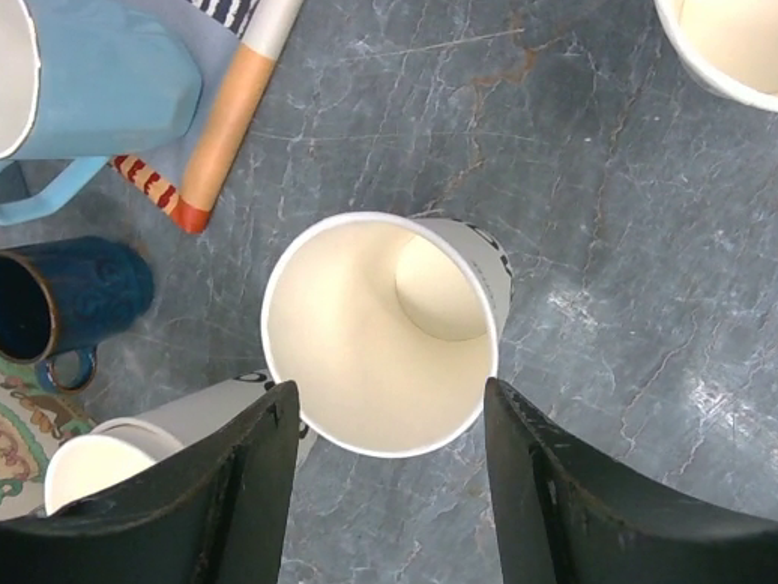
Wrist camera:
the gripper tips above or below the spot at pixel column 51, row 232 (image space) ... Below.
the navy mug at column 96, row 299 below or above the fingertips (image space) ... Above.
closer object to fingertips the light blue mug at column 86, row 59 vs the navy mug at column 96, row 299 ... The light blue mug.
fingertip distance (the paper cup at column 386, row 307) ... 15.2 centimeters.
